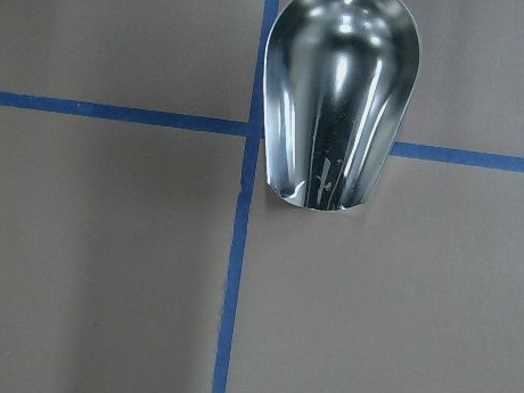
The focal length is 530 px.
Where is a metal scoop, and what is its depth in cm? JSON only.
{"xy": [342, 52], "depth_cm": 33.3}
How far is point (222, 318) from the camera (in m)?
0.37
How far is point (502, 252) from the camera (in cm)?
36.6
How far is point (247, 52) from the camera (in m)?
0.37
